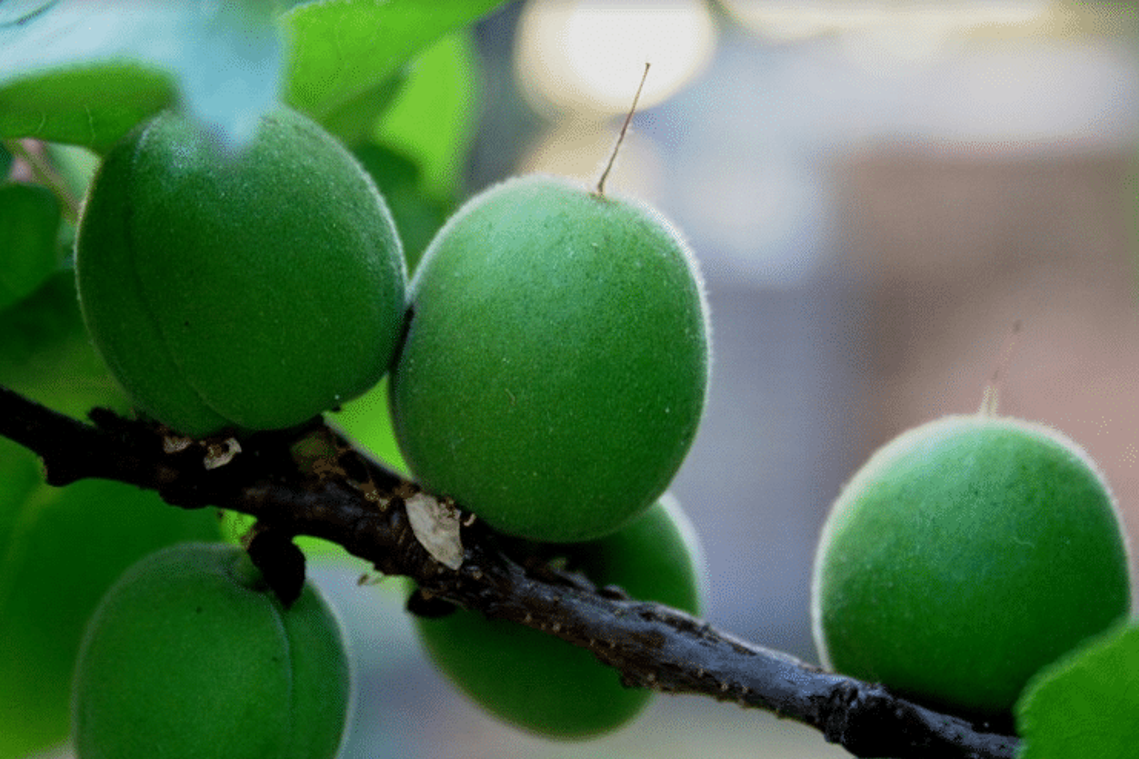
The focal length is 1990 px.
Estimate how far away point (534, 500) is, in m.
0.20
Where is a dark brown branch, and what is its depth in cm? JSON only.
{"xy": [386, 535], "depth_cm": 20.1}
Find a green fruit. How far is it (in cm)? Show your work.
Position in the image: (551, 361)
Edges: (535, 540), (569, 183)
Apparent size = sqrt((569 - 535)^2 + (540 - 183)^2) = 359 px
Actual size ≈ 3.5 cm
Depth = focal length * actual size / apparent size = 1990 * 3.5 / 359 = 19.4 cm
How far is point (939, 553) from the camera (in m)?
0.21
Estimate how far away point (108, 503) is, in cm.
23.9
